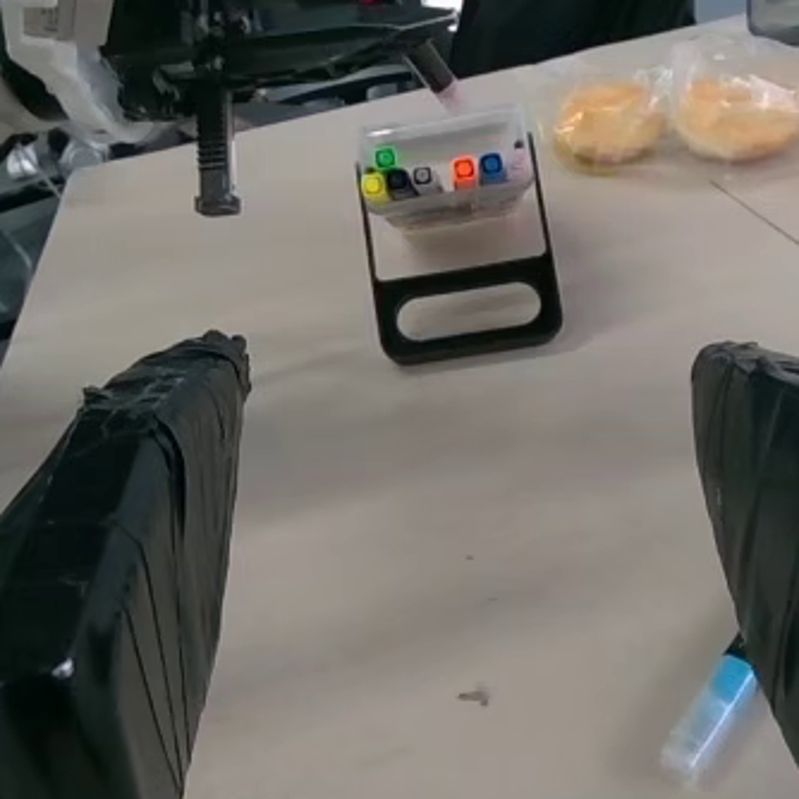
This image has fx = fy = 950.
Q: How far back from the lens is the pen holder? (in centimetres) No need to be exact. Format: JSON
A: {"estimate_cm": 38}
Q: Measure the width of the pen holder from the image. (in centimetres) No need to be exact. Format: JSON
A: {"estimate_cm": 8}
